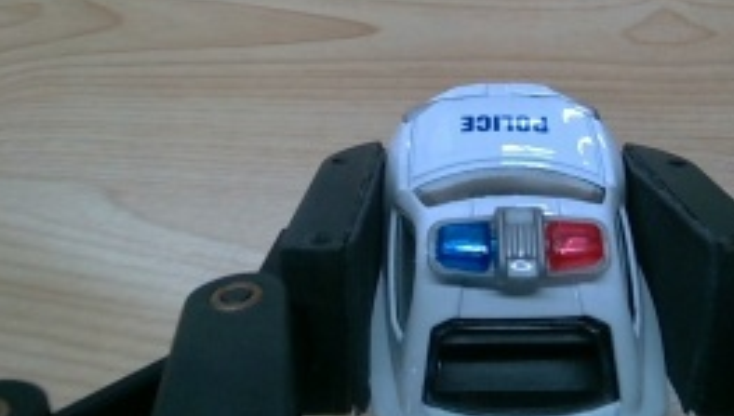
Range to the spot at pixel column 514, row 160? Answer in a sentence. The camera is 3.0 inches from the spot at pixel column 514, row 160.
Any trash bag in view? Nope.
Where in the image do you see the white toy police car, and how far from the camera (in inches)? column 509, row 300, 2.4 inches
